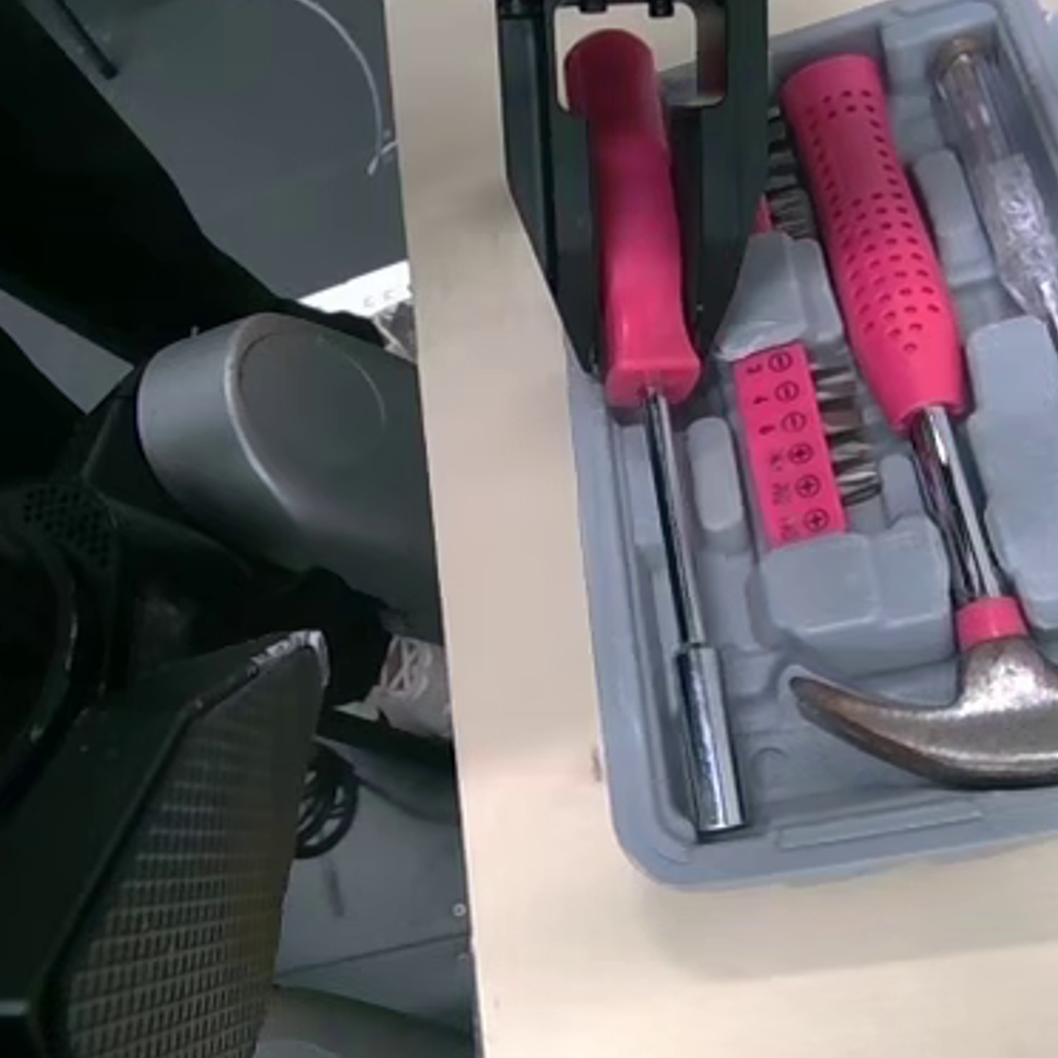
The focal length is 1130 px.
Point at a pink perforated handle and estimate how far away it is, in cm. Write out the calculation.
Pixel: (610, 75)
Endpoints: (598, 222), (674, 212)
Apparent span = √((674 - 598)² + (222 - 212)²) = 77 px
Actual span ≈ 1.6 cm
Depth = focal length · actual span / apparent span = 1130 · 1.6 / 77 = 23.5 cm
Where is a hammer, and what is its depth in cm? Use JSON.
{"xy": [1022, 723], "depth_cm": 19.4}
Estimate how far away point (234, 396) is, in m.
0.374
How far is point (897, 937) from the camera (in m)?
0.204
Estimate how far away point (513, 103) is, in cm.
21.3
